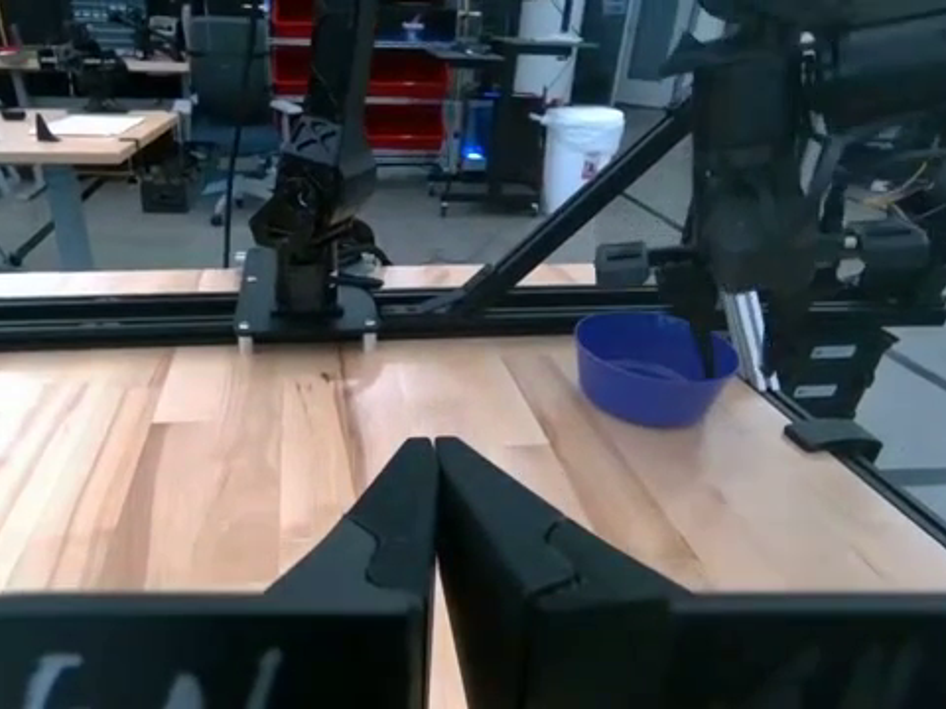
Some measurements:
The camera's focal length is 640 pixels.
How wide does the hand have to open to take the round dark blue mini bowl?
(a) 96.4 centimeters
(b) 47.1 centimeters
(c) 23.0 centimeters
(d) 11.3 centimeters
d
I'd like the distance from the camera to the round dark blue mini bowl.
(a) 81.8 centimeters
(b) 53.3 centimeters
b
